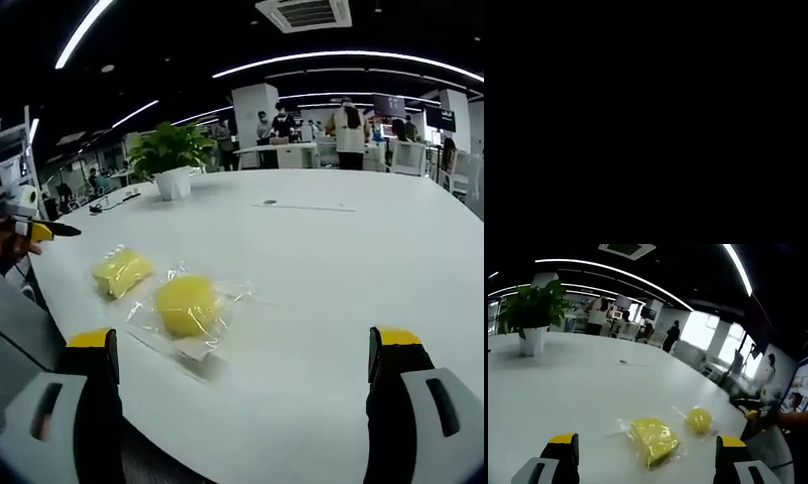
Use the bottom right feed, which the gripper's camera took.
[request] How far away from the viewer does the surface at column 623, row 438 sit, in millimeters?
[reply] Around 207 millimeters.
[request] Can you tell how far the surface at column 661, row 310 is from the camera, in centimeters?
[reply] Around 648.0 centimeters.
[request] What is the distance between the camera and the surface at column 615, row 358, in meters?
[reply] Roughly 0.614 meters from the viewpoint.
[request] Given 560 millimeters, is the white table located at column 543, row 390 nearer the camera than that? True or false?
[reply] True.
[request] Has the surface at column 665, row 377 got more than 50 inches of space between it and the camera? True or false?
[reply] False.
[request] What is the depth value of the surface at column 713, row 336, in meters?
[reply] Roughly 4.547 meters from the viewpoint.
